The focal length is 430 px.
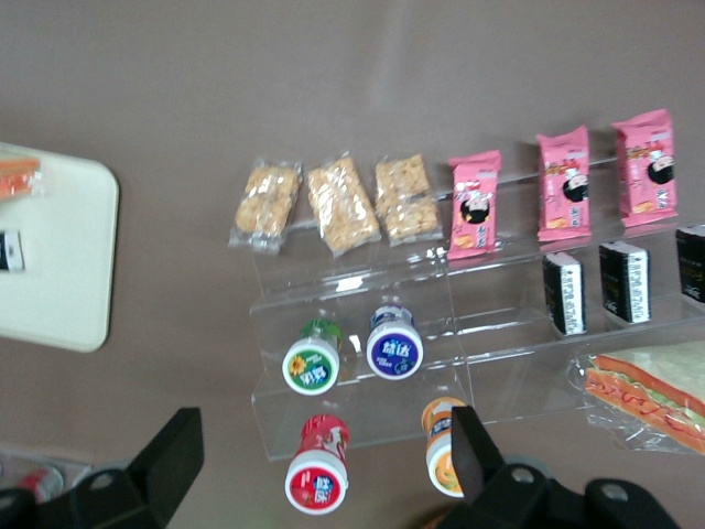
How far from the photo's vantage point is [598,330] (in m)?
0.47

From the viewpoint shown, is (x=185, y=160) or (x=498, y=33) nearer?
(x=498, y=33)

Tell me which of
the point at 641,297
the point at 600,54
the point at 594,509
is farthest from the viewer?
the point at 600,54

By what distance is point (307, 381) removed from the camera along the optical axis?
16.64 inches

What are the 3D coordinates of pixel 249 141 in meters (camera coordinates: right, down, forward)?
(-0.139, -0.160, 0.548)

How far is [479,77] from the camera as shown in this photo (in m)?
0.52

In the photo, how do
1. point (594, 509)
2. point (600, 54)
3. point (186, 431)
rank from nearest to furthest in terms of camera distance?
point (594, 509)
point (186, 431)
point (600, 54)

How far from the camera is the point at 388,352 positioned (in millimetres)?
413

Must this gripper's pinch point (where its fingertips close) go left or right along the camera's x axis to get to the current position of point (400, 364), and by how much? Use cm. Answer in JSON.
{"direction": "right", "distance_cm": 5.2}

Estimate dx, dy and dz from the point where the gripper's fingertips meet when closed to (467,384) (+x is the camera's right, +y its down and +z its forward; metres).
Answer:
(0.126, 0.072, 0.291)

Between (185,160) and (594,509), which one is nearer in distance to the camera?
(594,509)

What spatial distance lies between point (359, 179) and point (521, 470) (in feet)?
1.49

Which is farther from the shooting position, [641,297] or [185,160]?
[185,160]

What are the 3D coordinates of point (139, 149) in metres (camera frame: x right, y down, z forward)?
(-0.288, -0.153, 0.557)

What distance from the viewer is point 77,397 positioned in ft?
2.06

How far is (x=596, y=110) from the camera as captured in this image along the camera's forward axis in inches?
20.48

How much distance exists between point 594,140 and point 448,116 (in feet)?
0.60

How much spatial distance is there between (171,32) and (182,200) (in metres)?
0.21

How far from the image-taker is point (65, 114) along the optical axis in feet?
1.81

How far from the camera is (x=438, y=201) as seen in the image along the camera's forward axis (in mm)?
533

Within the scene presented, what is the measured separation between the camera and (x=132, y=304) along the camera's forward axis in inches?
23.53

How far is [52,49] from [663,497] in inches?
41.00

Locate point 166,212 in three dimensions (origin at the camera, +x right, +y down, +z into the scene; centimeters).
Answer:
(-25.7, -7.2, 57.1)

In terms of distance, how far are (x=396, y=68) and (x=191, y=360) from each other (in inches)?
19.11

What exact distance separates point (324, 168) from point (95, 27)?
0.34 m

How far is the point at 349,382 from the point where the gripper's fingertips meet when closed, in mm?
358

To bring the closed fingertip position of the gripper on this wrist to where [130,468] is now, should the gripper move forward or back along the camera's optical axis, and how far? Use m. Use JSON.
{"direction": "back", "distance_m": 0.052}
